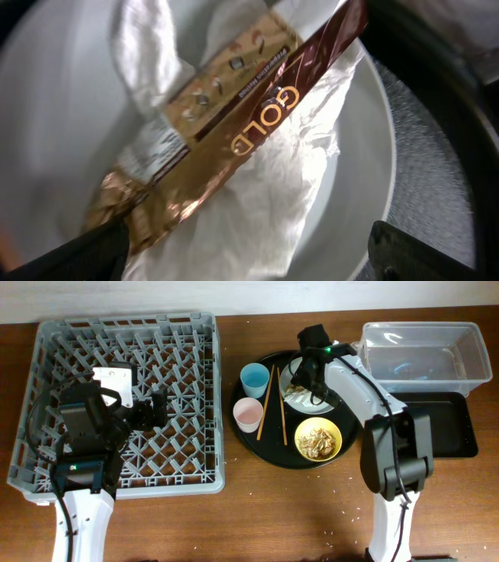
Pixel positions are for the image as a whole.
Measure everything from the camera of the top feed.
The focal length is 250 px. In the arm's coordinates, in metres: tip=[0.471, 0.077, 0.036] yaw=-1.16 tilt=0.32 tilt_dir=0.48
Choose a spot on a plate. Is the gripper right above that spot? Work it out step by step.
Plate: pixel (374, 195)
Where the gripper would land: (248, 197)
Offset right in the image: about 0.064 m
Offset up in the image: about 0.004 m
Image right, in the arm's axes = (cos(yaw), sin(yaw)) = (cos(-1.16), sin(-1.16)) = (0.399, -0.917)
Image up, in the arm's axes = (-sin(yaw), cos(yaw)) = (0.917, 0.399)
Move = offset right * image right + offset up * image up = 0.064 * (0.399, -0.917) + 0.004 * (0.917, 0.399) = (0.029, -0.057) m
Target = tip + move = (0.471, 0.077) + (0.029, -0.057) = (0.500, 0.020) m
Distance to move = sqrt(0.029^2 + (-0.057)^2) = 0.064 m
Lined up (within 0.02 m)? 0.064 >= 0.02, so no
